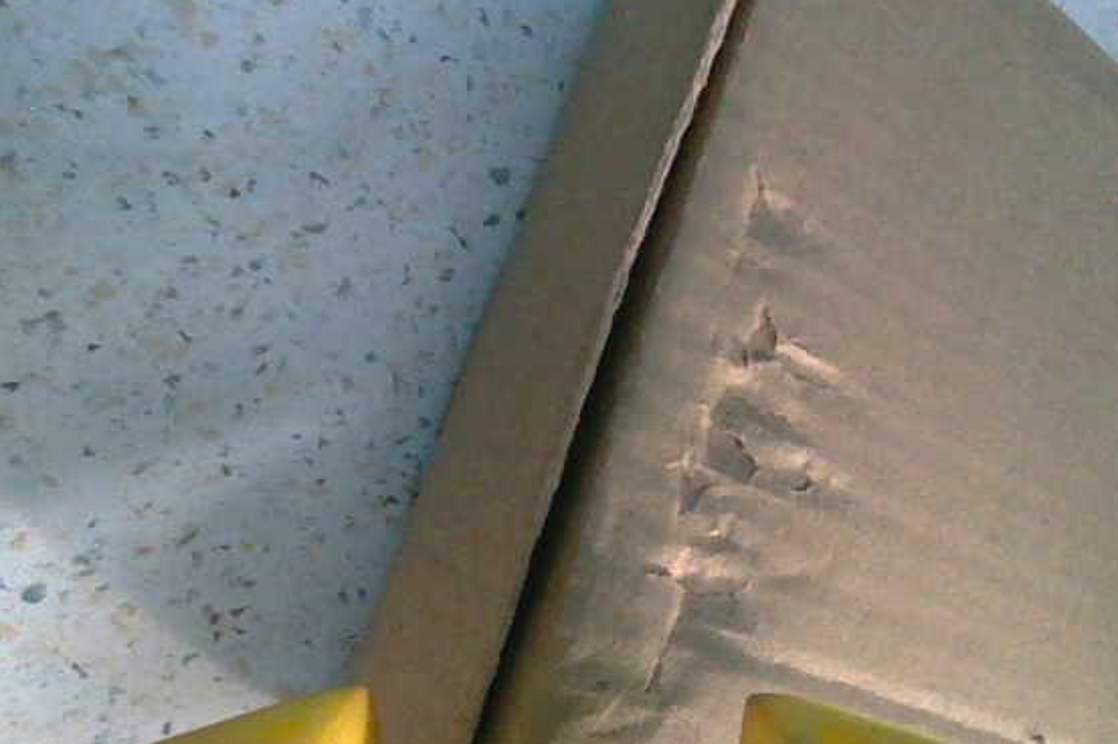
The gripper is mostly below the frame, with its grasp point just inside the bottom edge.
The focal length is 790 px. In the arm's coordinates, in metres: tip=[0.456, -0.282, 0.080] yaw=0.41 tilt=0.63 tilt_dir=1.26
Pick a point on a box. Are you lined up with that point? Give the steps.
Box: pixel (912, 366)
Where the gripper would land if lowered vertically: (417, 620)
Offset right in the picture ≈ 0.089 m
Offset up in the picture ≈ 0.050 m
Picture right, in the arm's axes = (cos(yaw), sin(yaw)) = (cos(0.41), sin(0.41)) = (0.917, 0.399)
Picture up, in the arm's axes = (-sin(yaw), cos(yaw)) = (-0.399, 0.917)
Move = offset right * picture right + offset up * picture up = 0.089 * (0.917, 0.399) + 0.050 * (-0.399, 0.917) = (0.062, 0.081) m
Target = tip + move = (0.456, -0.282) + (0.062, 0.081) = (0.518, -0.201) m
Length of the move = sqrt(0.062^2 + 0.081^2) = 0.102 m
Lined up (within 0.02 m)? 0.102 >= 0.02, so no
